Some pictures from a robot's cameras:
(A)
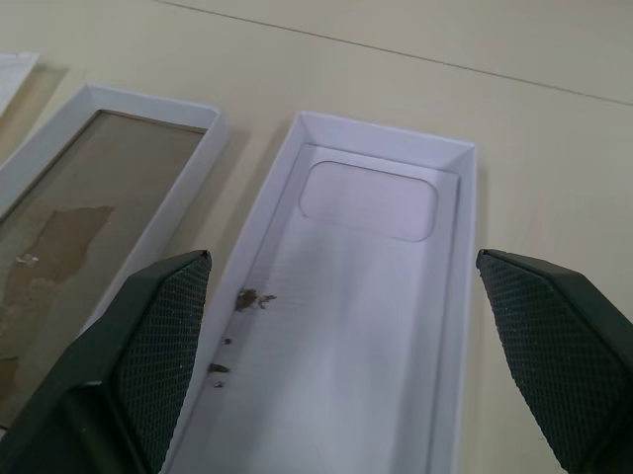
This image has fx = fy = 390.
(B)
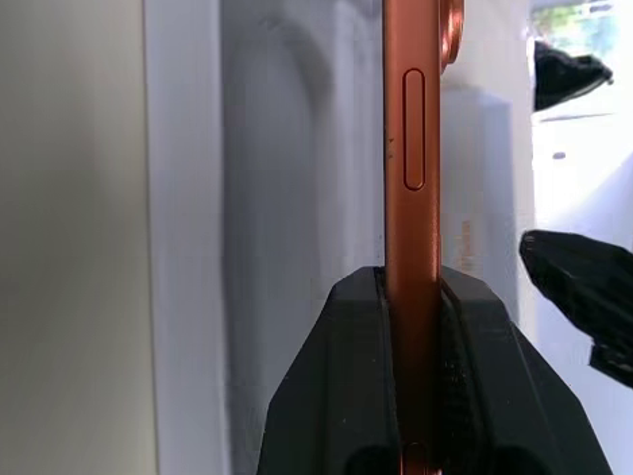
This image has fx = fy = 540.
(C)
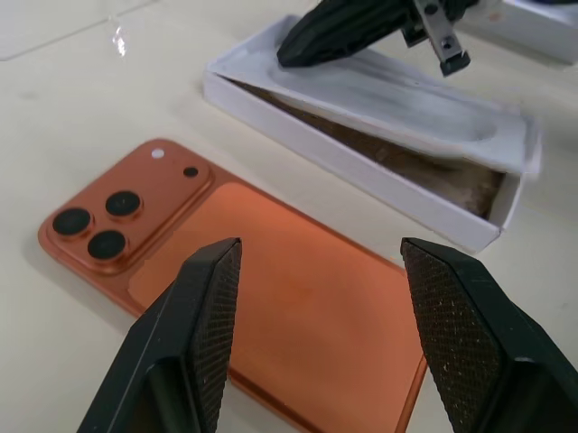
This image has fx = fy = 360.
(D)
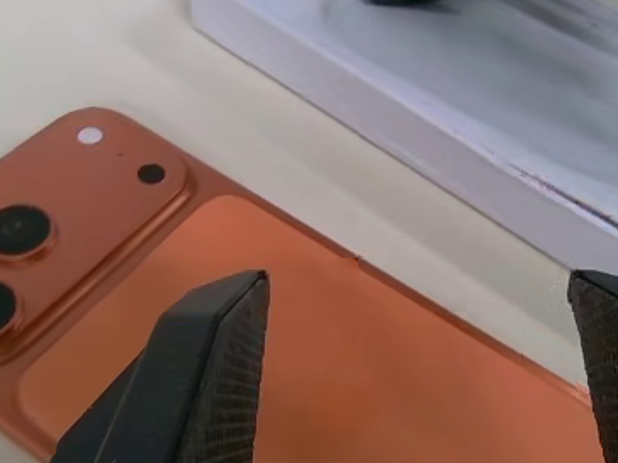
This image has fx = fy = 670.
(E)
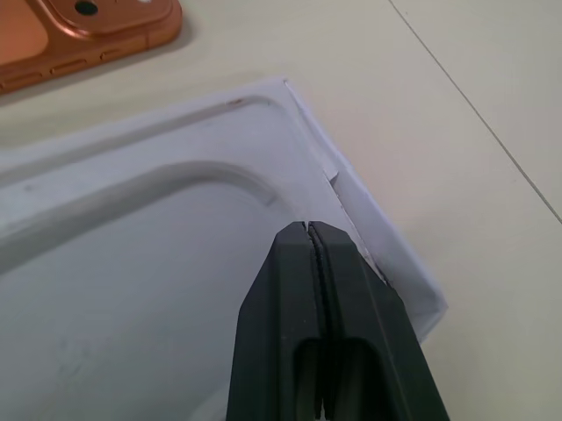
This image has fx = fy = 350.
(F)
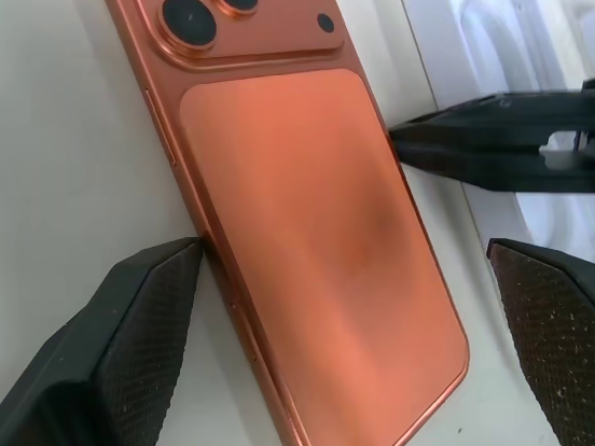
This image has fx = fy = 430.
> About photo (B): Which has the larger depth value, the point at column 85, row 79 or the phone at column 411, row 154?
the point at column 85, row 79
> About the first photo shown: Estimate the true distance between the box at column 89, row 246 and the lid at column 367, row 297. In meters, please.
approx 0.143 m
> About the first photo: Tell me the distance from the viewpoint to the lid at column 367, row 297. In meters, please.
The depth is 0.181 m.
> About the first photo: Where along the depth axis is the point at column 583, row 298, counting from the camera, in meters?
The depth is 0.069 m.
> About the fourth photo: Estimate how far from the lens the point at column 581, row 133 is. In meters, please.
The depth is 0.205 m.
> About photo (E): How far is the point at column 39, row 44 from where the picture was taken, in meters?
I'd say 0.109 m.
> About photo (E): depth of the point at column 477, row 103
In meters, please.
0.186 m.
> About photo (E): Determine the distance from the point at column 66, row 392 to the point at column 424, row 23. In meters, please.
0.234 m
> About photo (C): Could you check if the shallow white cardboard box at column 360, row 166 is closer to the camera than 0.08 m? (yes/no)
No.
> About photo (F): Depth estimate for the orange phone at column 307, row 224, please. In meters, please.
Around 0.108 m.
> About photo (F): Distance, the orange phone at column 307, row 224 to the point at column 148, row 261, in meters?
About 0.043 m apart.
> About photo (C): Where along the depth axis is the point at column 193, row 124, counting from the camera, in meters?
I'd estimate 0.205 m.
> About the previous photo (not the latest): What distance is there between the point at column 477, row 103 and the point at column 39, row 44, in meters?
I'd say 0.200 m.
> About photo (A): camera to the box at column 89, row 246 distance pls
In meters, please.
The depth is 0.199 m.
